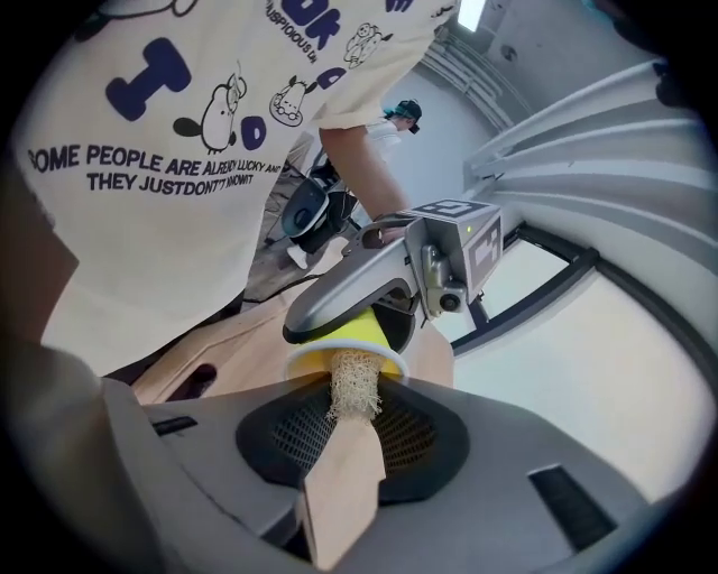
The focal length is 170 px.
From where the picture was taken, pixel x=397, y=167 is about 79.7 in away.
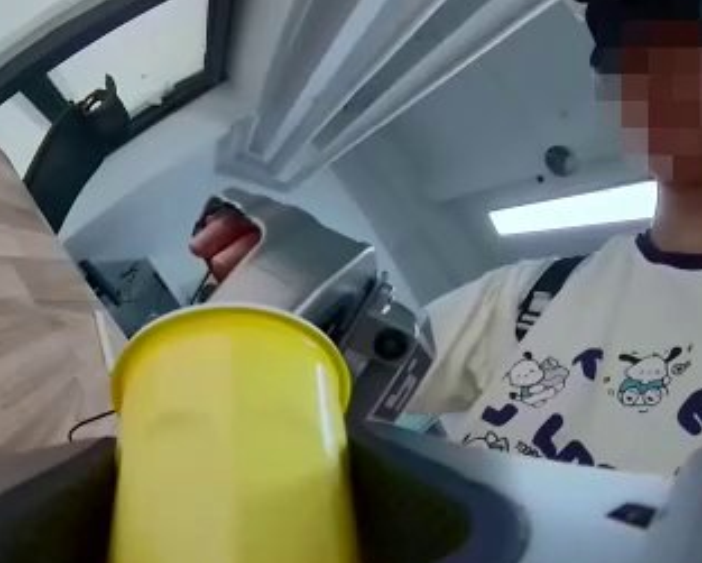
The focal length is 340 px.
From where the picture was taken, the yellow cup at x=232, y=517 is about 2.8 in away.
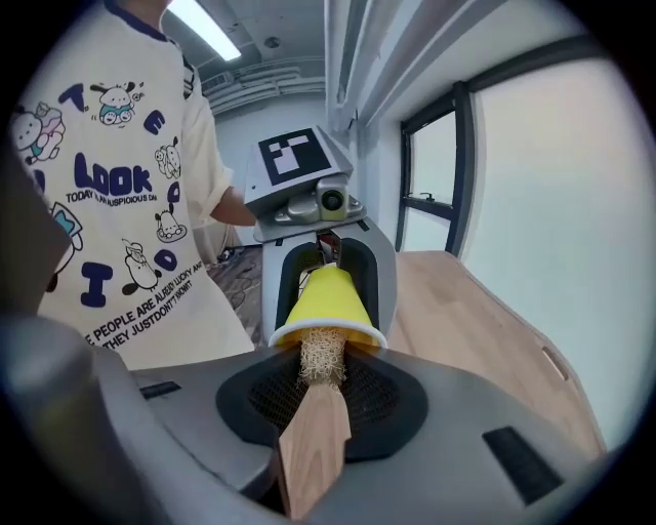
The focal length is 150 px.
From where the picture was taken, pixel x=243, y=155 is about 81.4 in away.
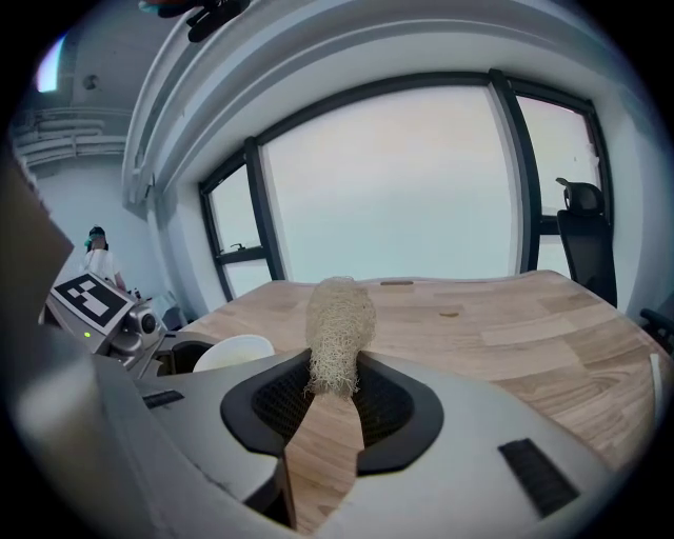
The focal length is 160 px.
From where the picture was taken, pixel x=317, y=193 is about 37.4 in away.
